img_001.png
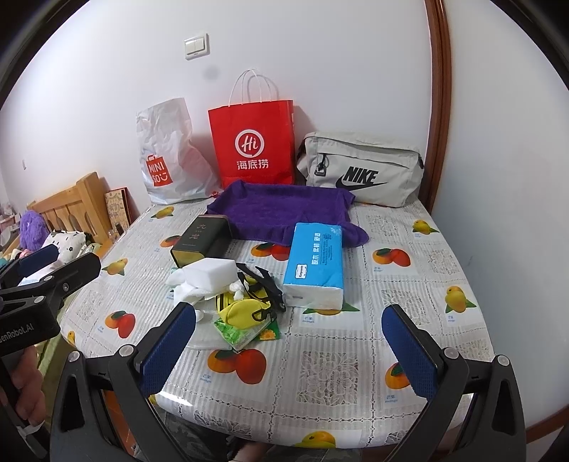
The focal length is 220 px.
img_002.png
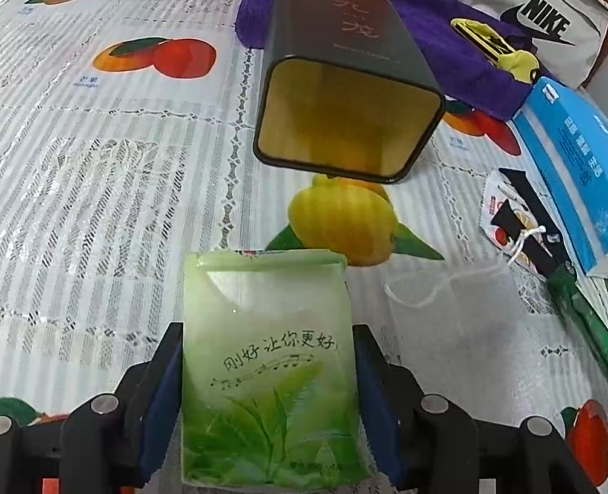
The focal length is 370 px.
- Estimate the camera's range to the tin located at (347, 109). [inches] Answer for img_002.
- That's 6.0 inches.
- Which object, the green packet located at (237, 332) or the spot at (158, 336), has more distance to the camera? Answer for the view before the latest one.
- My answer is the green packet located at (237, 332).
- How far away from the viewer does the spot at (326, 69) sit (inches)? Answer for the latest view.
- Around 5.3 inches.
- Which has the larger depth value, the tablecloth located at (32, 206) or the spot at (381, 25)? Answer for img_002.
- It's the spot at (381, 25).
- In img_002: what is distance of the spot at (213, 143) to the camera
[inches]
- 7.0 inches, roughly.
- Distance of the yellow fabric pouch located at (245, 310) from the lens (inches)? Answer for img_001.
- The depth is 10.6 inches.
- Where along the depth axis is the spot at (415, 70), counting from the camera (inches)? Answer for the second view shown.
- Maybe 5.8 inches.
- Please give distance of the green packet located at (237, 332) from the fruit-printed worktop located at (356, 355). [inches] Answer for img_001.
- Best guess: 6.5 inches.
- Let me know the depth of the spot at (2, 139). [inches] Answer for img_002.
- Depth: 5.7 inches.
